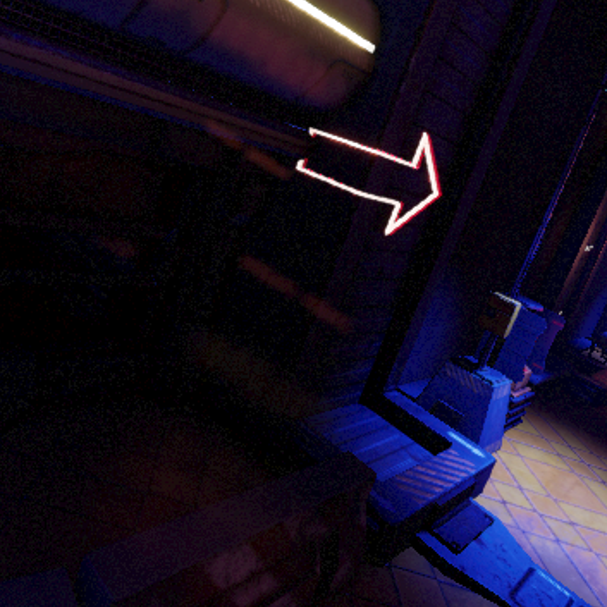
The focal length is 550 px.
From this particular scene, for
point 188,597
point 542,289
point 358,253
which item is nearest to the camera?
point 188,597

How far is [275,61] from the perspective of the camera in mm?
4222

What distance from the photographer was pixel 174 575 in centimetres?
316

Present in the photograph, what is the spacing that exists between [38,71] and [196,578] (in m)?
3.16

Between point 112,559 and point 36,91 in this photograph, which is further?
point 36,91

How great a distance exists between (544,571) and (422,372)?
12.5ft

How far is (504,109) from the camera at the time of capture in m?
6.55

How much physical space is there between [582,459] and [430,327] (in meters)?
3.03

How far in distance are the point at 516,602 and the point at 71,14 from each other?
5.92m

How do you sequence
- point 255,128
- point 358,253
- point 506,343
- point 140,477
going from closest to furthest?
1. point 255,128
2. point 140,477
3. point 358,253
4. point 506,343

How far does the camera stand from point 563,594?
5.81 metres

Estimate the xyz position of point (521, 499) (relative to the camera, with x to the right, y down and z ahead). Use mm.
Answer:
(2608, 2269, 7358)

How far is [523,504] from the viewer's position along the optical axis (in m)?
7.25

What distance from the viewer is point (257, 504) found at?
153 inches

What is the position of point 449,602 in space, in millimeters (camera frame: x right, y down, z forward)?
(1195, 2425, 5200)

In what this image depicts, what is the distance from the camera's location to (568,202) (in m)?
11.5

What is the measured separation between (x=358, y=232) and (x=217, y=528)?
9.62 feet

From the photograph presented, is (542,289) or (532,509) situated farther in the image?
(542,289)

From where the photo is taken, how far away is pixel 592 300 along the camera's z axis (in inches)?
689

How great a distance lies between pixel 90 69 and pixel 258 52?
133 centimetres

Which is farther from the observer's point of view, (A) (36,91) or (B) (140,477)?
(B) (140,477)

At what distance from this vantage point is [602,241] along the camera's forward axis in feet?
45.0

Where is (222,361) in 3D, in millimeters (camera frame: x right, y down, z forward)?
(-921, 596, 6287)
